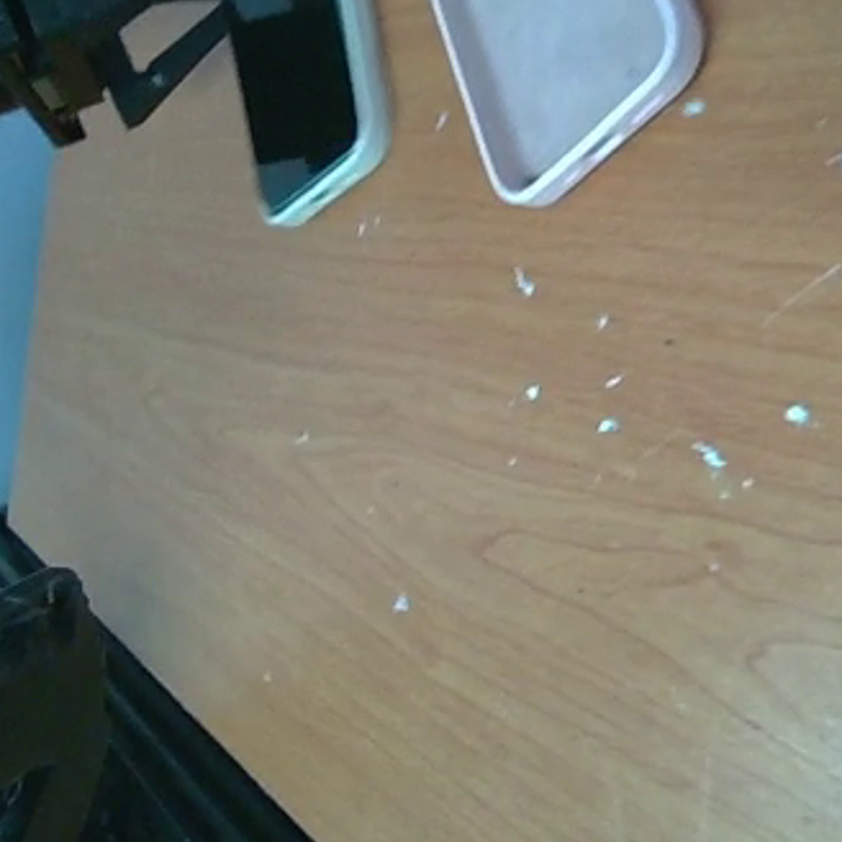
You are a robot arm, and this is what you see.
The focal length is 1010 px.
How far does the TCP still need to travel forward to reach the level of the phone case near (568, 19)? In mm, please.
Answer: 212 mm.
